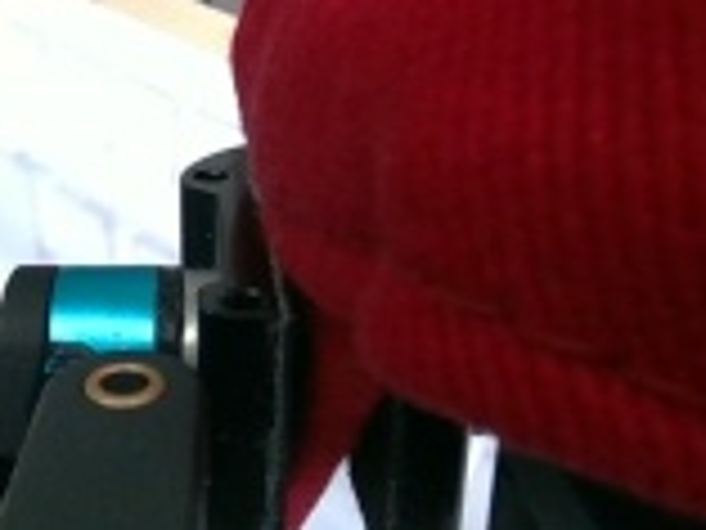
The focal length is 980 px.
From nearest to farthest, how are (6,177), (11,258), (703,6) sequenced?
(703,6) → (11,258) → (6,177)

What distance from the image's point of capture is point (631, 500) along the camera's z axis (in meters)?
0.067

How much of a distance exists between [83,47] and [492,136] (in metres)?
0.495

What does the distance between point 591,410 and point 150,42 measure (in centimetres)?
49.6

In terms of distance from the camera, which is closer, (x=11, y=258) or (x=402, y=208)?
(x=402, y=208)

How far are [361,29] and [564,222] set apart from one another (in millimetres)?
20

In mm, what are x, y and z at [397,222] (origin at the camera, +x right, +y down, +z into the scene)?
(3, -3, 62)

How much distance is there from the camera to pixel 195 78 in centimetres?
48.7

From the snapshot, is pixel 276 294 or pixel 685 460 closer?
pixel 685 460

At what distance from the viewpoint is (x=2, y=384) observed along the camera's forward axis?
0.082 meters

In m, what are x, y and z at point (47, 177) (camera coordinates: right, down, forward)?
(-0.135, -0.038, 0.415)

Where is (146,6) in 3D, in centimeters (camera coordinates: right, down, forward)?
(-12.8, -16.0, 58.3)

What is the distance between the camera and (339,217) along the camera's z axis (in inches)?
2.80

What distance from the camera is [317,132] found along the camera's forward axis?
7.0 cm

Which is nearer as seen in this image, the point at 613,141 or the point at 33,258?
the point at 613,141

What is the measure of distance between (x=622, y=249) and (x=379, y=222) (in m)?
0.017

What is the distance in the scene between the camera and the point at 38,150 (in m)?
0.429

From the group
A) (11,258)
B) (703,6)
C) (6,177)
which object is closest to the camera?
(703,6)

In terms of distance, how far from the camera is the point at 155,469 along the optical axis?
63 millimetres

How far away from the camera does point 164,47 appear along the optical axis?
516 mm

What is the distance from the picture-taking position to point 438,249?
60mm
